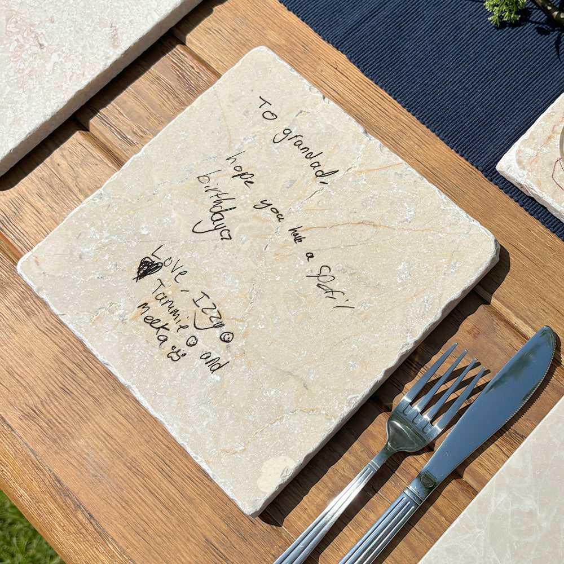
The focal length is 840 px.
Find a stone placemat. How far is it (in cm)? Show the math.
Position in the image: (259, 274)
Endpoints: (100, 358), (424, 179)
Size in the image = √((424 - 100)² + (358 - 179)²) = 370 px
Real size ≈ 21.5 cm
Distance from the camera = focal length × real size / size in the image = 840 × 21.5 / 370 = 48.8 cm
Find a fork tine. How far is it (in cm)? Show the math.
Position in the image: (426, 377)
Endpoints: (402, 402), (455, 343)
Size in the image = √((455 - 402)² + (402 - 343)²) = 79 px
Real size ≈ 4.5 cm
Distance from the camera = focal length × real size / size in the image = 840 × 4.5 / 79 = 47.8 cm
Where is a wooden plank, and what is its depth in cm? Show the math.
Position in the image: (145, 97)
Endpoints: (97, 137), (195, 56)
Size in the image = √((195 - 97)² + (137 - 56)²) = 127 px
Real size ≈ 8.1 cm
Distance from the camera = focal length × real size / size in the image = 840 × 8.1 / 127 = 53.6 cm
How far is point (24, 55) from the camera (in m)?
0.525
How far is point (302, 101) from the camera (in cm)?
51.5
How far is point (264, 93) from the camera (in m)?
0.517
